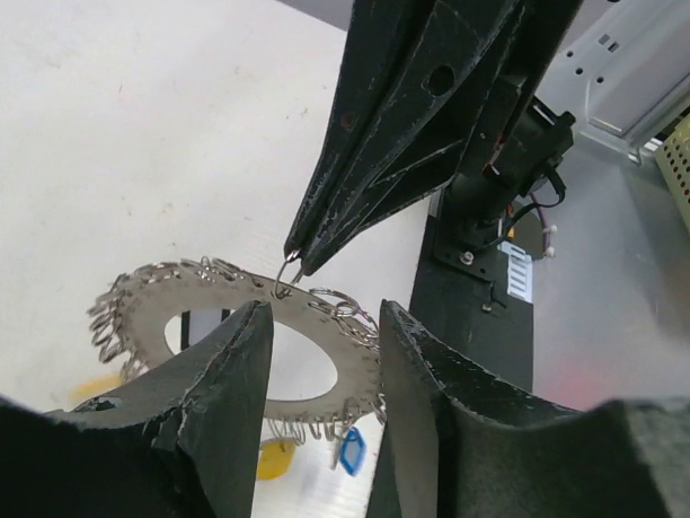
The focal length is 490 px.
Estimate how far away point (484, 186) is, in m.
0.492
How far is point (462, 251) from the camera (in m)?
0.506
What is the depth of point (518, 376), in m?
0.449
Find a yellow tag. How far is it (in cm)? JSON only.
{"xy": [277, 450], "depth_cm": 34.4}
